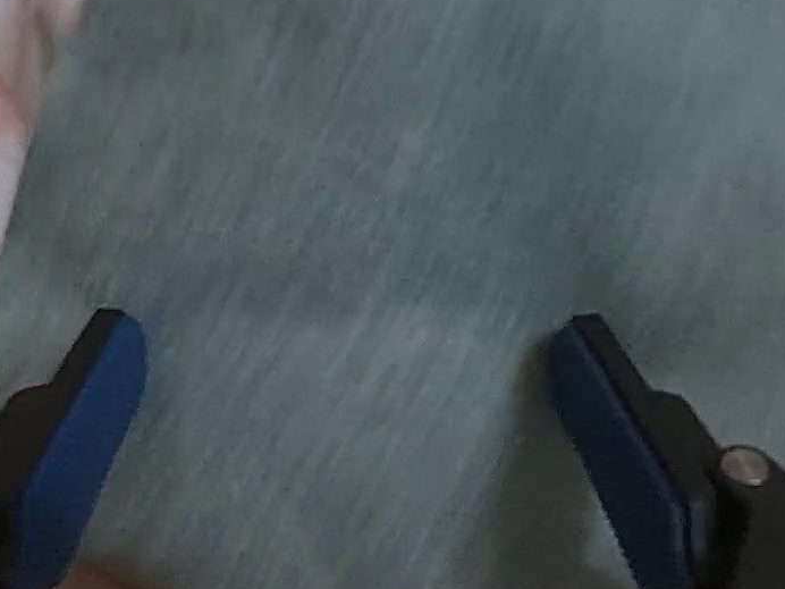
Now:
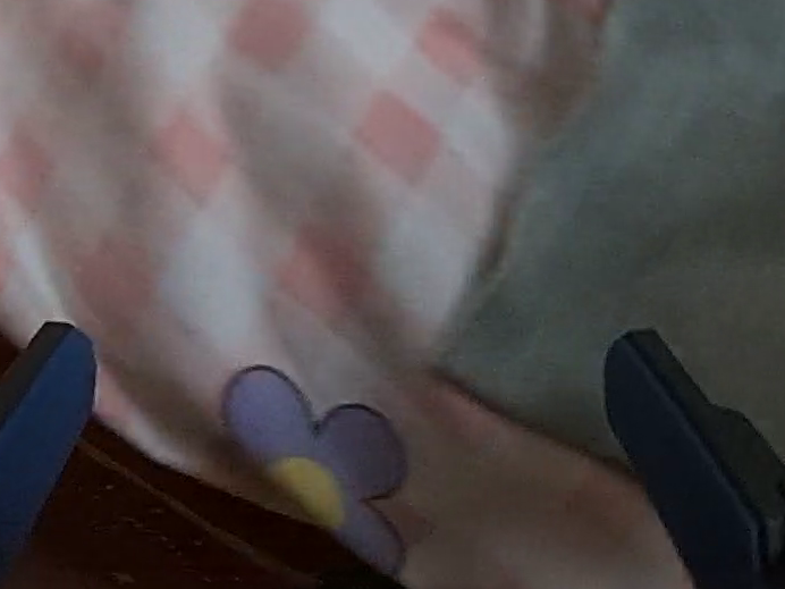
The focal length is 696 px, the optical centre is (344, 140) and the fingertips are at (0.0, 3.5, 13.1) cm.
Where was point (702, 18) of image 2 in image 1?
[193, 15]
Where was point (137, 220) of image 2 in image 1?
out of view
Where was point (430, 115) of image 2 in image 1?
out of view
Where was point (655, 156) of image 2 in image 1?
[128, 210]
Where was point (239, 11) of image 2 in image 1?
out of view
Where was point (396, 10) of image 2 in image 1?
out of view
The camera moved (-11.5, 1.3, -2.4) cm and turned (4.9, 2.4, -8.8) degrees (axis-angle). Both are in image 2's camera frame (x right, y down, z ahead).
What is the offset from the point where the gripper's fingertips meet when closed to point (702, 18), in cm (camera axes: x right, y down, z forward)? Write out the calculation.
Match in image 1: (193, 15)
Lens distortion: too large to triangulate
Depth by eye ~ 14.9 cm
Right of the camera ~ 8.6 cm
Down from the camera ~ -2.9 cm
From the fingertips = (right, down, depth) - fingertips = (8.6, -2.9, 14.9) - (0.0, 3.5, 13.1) = (8.6, -6.4, 1.8) cm
Between the fingers? no
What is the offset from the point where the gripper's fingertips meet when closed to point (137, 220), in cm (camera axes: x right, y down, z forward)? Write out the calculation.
Match in image 1: out of view, so can't triangulate
Depth by eye ~ 13.8 cm
Right of the camera = (x - centre x) * depth / focal length = (137 - 344) * 13.8 / 696 = -4.1 cm
Down from the camera = (y - centre y) * depth / focal length = (220 - 140) * 13.8 / 696 = 1.6 cm
From the fingertips = (right, down, depth) - fingertips = (-4.1, 1.6, 13.8) - (0.0, 3.5, 13.1) = (-4.1, -1.9, 0.7) cm
Between the fingers? maybe
